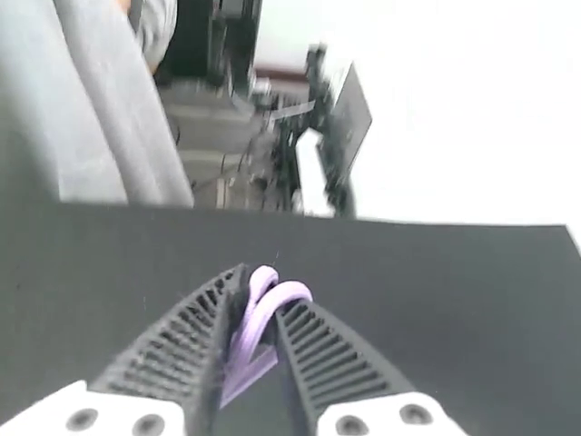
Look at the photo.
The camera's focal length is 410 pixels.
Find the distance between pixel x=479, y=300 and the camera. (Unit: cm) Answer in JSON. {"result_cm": 40}
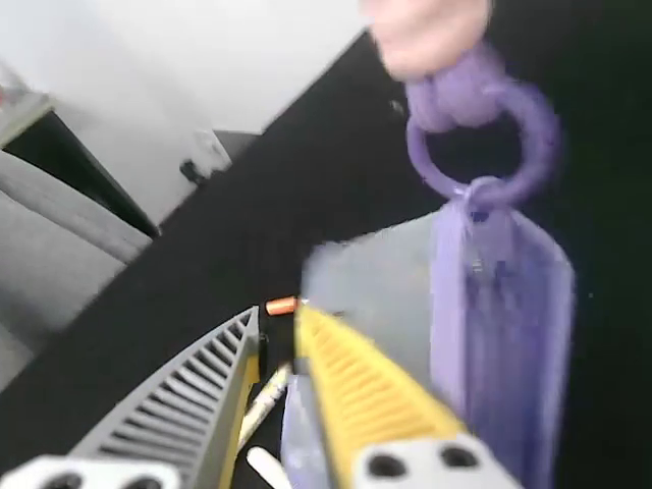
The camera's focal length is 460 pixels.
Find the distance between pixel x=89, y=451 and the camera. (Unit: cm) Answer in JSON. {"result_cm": 8}
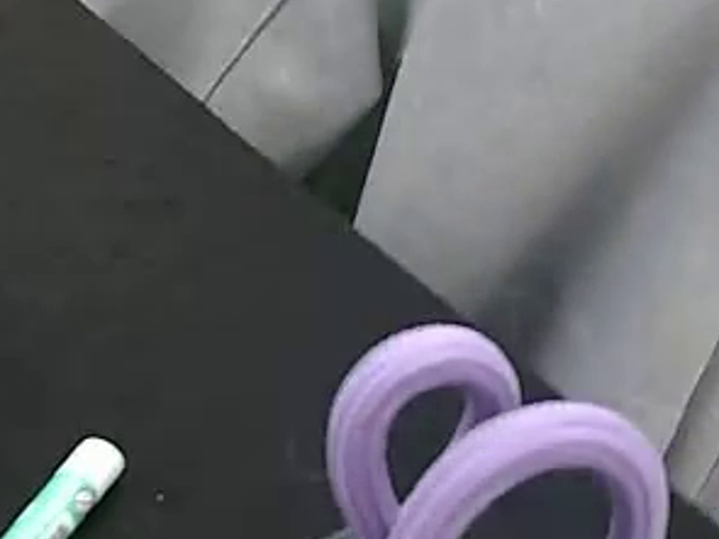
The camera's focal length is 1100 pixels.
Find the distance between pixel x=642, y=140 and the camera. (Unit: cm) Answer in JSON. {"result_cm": 62}
